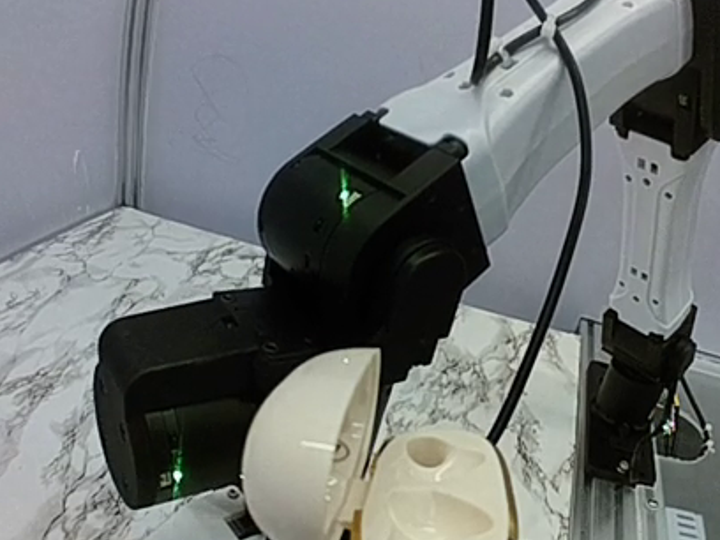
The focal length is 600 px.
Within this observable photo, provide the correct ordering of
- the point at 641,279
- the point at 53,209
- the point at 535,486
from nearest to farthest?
the point at 641,279 → the point at 535,486 → the point at 53,209

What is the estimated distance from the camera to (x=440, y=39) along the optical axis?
2.284ft

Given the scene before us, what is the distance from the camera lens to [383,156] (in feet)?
0.747

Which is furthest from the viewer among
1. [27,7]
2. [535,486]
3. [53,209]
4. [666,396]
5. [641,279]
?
[53,209]

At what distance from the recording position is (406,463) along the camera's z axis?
87 mm

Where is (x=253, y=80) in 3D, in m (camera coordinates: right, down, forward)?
(-0.155, -0.266, 0.807)

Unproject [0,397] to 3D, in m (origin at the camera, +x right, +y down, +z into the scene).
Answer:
(-0.326, 0.114, 0.466)

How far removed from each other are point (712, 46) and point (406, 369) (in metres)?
0.244

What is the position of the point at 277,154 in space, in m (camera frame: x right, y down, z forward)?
(-0.118, -0.164, 0.835)

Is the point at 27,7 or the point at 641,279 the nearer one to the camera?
the point at 641,279

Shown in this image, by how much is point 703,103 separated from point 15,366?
0.607 metres

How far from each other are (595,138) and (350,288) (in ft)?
1.927

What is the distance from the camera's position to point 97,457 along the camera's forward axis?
0.431 metres

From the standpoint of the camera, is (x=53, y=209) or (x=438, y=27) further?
(x=53, y=209)

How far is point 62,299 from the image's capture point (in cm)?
62.8

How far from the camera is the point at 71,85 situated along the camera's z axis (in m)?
0.752

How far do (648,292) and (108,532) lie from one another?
44.8 cm

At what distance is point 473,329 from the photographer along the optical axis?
69.6 centimetres

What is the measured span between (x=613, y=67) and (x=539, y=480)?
0.354 m

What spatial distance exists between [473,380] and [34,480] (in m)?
0.425

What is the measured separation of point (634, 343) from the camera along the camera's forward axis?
1.581ft

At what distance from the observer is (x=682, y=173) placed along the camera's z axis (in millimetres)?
346
